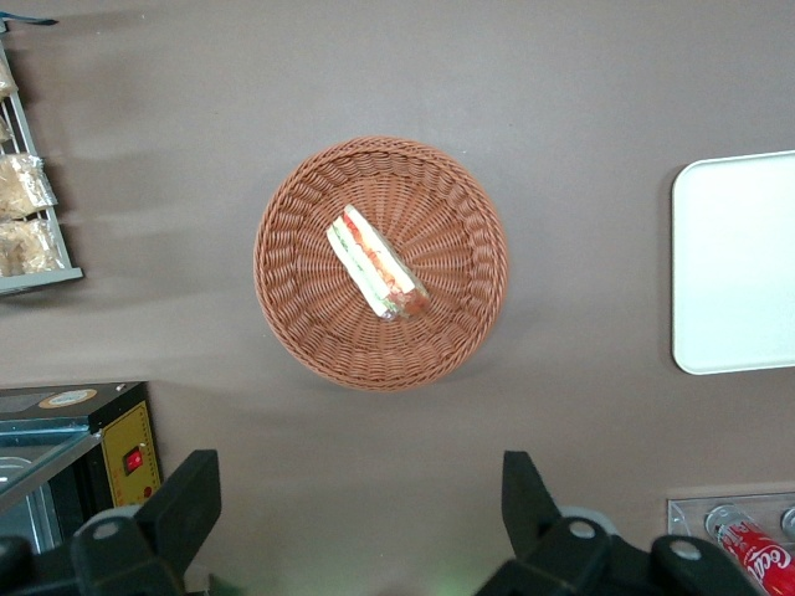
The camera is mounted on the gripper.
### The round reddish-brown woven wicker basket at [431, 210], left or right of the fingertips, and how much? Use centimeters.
5.2 centimeters to the right

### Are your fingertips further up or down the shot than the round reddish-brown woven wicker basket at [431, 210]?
down

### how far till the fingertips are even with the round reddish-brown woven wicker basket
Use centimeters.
43.6 centimeters

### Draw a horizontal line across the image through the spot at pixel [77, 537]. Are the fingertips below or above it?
above

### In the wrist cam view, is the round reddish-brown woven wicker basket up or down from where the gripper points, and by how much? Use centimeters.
9.4 centimeters up

